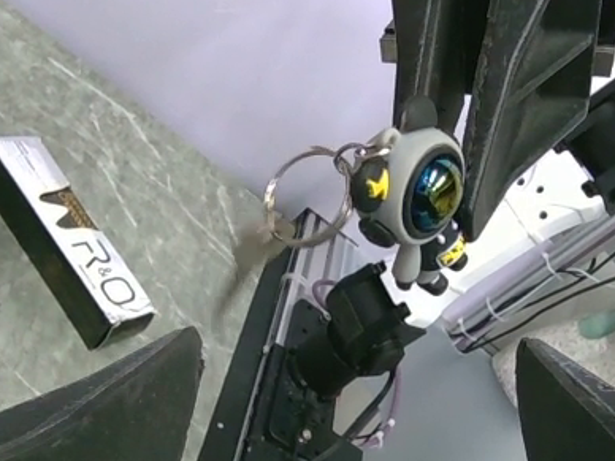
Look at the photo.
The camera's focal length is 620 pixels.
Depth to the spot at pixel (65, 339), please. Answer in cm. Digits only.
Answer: 49.3
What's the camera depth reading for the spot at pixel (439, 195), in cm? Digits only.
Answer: 13.2
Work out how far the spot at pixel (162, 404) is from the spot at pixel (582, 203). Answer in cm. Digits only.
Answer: 43.3
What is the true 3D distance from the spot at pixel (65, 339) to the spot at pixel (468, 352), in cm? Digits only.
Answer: 60.9
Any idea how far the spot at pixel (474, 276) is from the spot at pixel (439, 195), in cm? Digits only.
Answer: 40.5
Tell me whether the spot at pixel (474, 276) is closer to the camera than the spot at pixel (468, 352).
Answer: Yep
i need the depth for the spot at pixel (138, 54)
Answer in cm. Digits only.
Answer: 78.5
